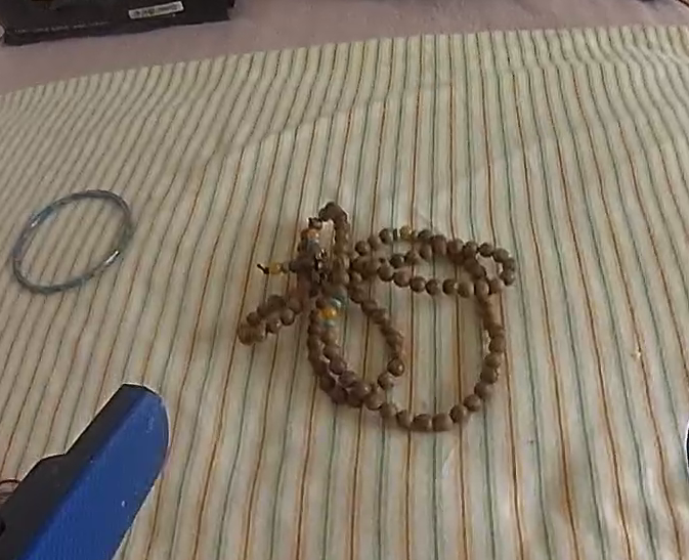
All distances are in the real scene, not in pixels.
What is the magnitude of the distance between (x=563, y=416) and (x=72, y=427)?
0.194 metres

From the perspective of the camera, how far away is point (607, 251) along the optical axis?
0.265 metres

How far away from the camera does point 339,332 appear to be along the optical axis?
0.839 ft

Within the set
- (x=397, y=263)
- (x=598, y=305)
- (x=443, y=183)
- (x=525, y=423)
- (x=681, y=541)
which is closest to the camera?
(x=681, y=541)

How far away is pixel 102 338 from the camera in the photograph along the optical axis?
267 millimetres

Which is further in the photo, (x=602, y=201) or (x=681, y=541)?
(x=602, y=201)

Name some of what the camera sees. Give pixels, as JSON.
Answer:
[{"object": "bangle", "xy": [72, 252]}, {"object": "bead necklace", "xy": [392, 316]}]

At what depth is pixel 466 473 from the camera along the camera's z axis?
21.1cm

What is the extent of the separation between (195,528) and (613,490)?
14.7cm

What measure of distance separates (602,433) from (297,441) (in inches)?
4.41

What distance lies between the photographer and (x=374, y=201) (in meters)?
0.300

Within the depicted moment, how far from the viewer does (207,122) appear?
358 mm

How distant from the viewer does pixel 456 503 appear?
0.204m

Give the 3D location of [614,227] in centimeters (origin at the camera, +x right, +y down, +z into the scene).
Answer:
(12.5, -2.3, 27.2)

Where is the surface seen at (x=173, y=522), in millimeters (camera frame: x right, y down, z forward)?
(-63, 89, 212)

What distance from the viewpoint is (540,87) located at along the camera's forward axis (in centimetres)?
34.0

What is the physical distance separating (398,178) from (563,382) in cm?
13.2

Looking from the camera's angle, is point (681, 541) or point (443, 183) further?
point (443, 183)
